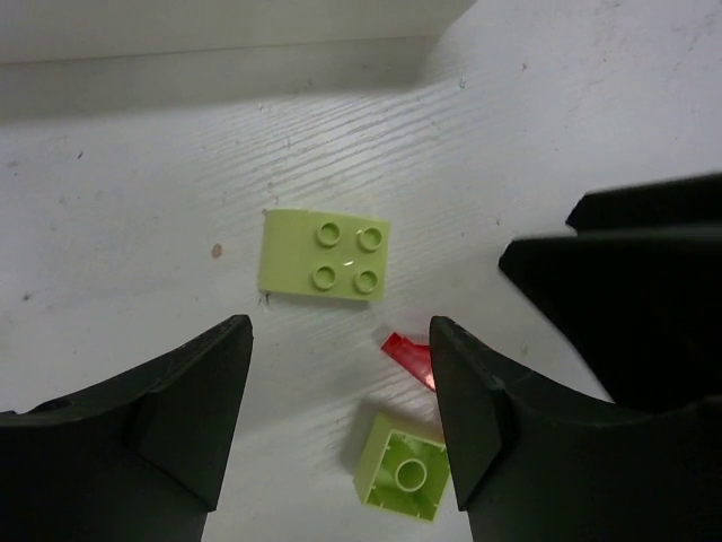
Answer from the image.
The direct distance between the upturned lime brick at (404, 465) and the spot at pixel (529, 87) works out to 0.177 metres.
As far as I can tell, the upturned lime brick at (404, 465) is 0.177 metres from the camera.
The spot at pixel (574, 243) sits 0.108 metres from the camera.
